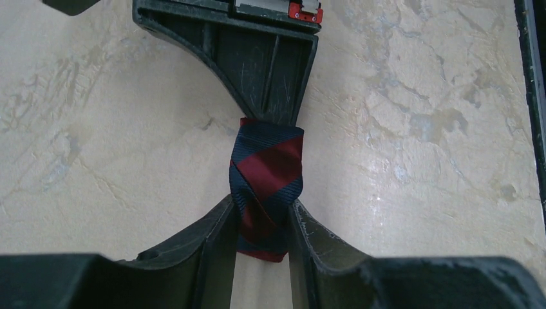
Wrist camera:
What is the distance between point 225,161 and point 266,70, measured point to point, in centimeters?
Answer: 7.5 centimeters
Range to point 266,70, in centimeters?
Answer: 17.0 centimeters
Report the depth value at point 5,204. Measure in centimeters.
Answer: 19.5 centimeters
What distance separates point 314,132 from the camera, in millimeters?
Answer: 217 millimeters
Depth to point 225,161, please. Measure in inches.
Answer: 8.2 inches
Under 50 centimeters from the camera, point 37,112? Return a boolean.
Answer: true
